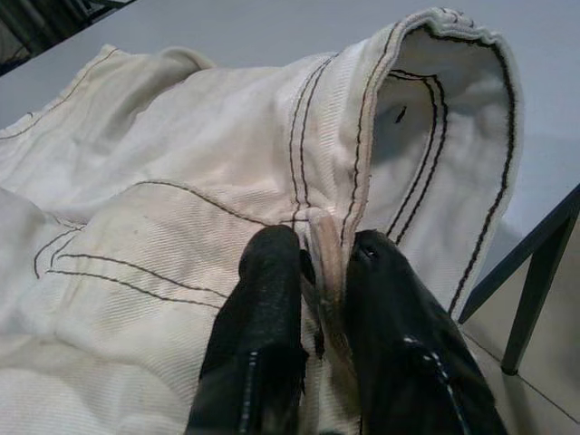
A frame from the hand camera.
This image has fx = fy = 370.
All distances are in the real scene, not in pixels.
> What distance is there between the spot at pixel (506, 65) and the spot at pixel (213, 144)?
About 9.7 cm
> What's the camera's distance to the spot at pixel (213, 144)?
About 13.9 cm
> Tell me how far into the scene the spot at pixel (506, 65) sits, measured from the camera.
About 9.2 cm
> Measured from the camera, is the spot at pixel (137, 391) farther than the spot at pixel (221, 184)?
No
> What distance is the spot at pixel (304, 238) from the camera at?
About 8.8 cm
